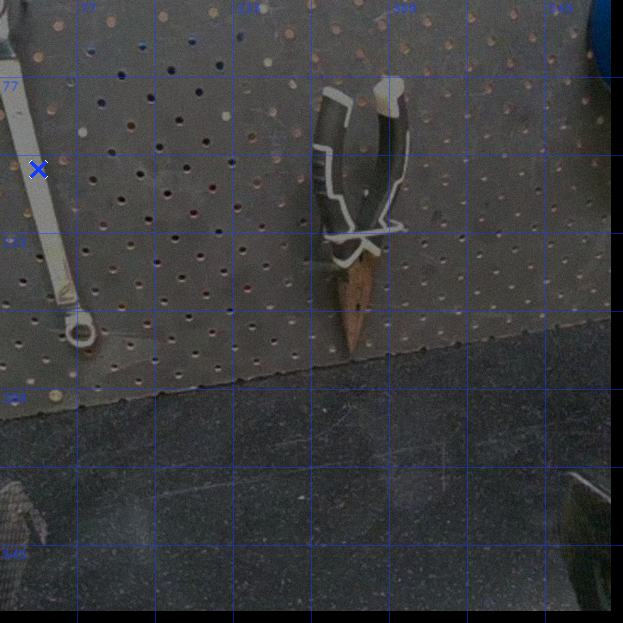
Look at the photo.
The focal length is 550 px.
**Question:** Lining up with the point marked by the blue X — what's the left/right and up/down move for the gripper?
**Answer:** Move 14.1 centimeters left and 1.0 centimeters up to align with the point marked by the blue X.

